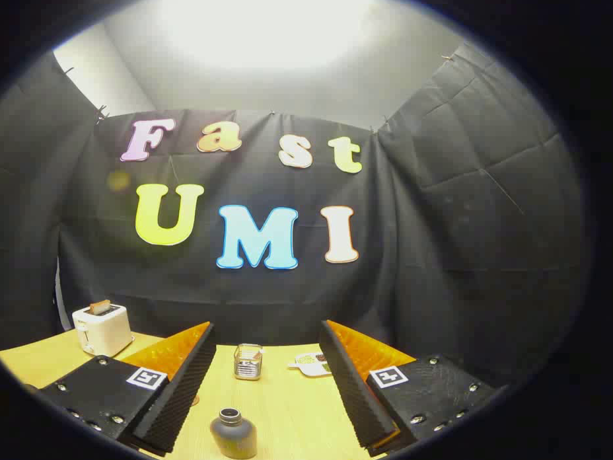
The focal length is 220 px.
the point at (123,299) depth ... 634 mm
the point at (310,163) depth ... 1017 mm
the point at (271,242) depth ... 859 mm
the point at (352,114) depth ... 1957 mm
the point at (173,244) depth ... 759 mm
the point at (271,273) depth ... 830 mm
the point at (86,268) depth estimate ... 602 mm
